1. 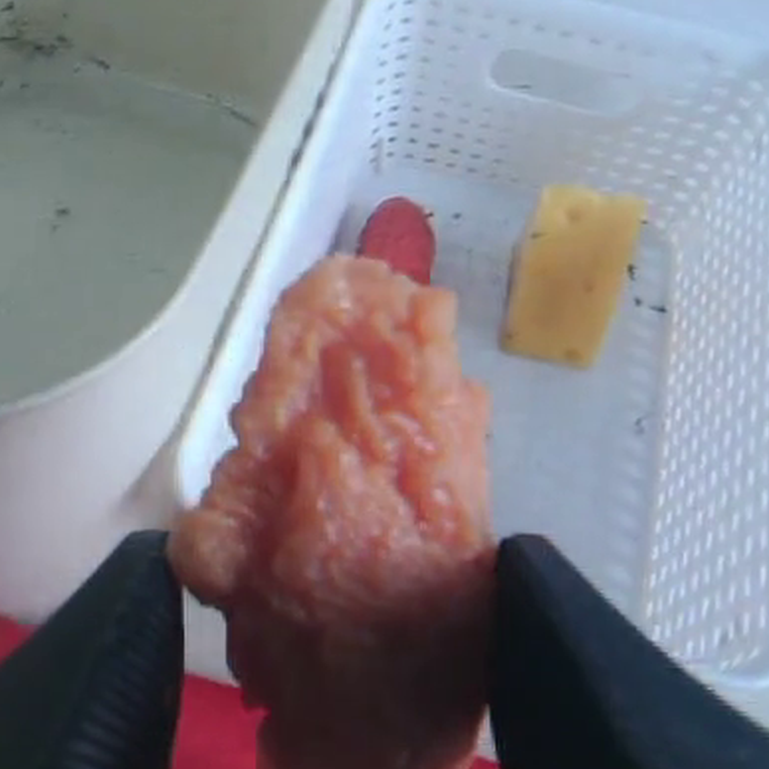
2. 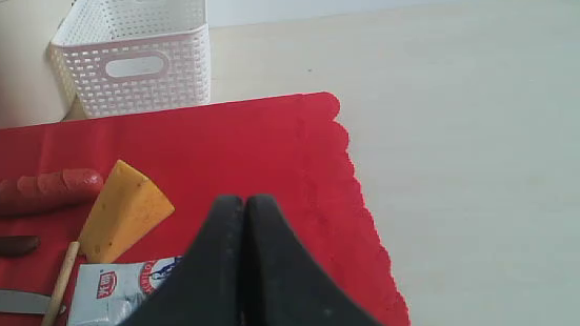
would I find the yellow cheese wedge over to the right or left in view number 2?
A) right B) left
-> B) left
